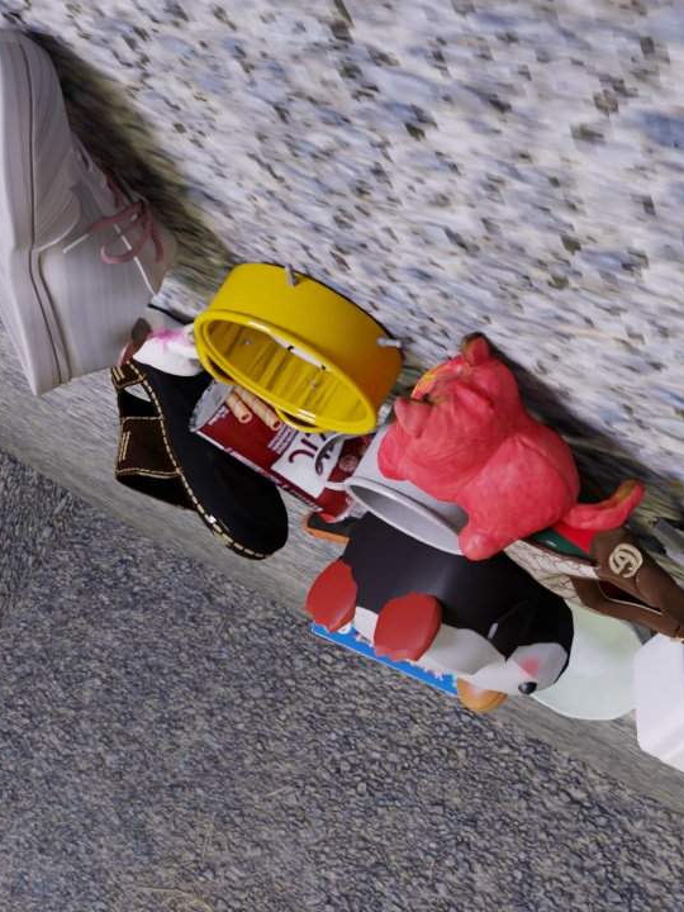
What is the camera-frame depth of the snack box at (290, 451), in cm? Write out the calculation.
Opposite edges: (192, 415), (351, 474)
Real size parallel to the image plane: about 11.9 cm
Apparent size = sqrt((351 - 192)^2 + (474 - 415)^2) = 170 px
Focal length: about 1160 px
Distance = focal length * real size / apparent size = 1160 * 11.9 / 170 = 81.2 cm
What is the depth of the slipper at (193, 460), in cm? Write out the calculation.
Opposite edges: (129, 360), (251, 558)
Real size parallel to the image plane: about 17.4 cm
Apparent size = sqrt((251 - 129)^2 + (558 - 360)^2) = 233 px
Distance = focal length * real size / apparent size = 1160 * 17.4 / 233 = 86.6 cm
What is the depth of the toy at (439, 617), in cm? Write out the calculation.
Opposite edges: (320, 573), (570, 660)
Real size parallel to the image plane: about 18.2 cm
Apparent size = sqrt((570 - 320)^2 + (660 - 573)^2) = 265 px
Distance = focal length * real size / apparent size = 1160 * 18.2 / 265 = 79.7 cm
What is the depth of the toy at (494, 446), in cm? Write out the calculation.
Opposite edges: (431, 368), (605, 530)
Real size parallel to the image plane: about 11.7 cm
Apparent size = sqrt((605 - 431)^2 + (530 - 368)^2) = 238 px
Distance = focal length * real size / apparent size = 1160 * 11.7 / 238 = 57.0 cm
